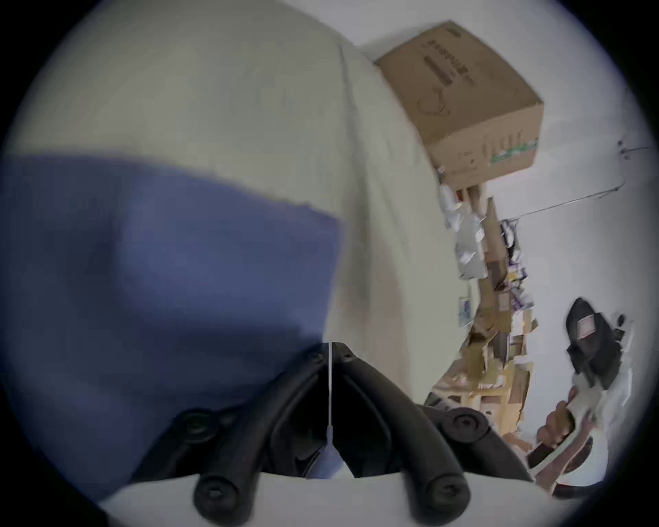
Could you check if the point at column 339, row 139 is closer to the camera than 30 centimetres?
Yes
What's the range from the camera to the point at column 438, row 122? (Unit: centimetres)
Approximately 47 centimetres
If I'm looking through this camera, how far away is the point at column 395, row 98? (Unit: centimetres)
Approximately 42 centimetres
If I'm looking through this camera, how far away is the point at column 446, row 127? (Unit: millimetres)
Approximately 453 millimetres
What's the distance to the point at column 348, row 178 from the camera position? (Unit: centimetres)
Approximately 15 centimetres
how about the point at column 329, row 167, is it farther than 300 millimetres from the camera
No
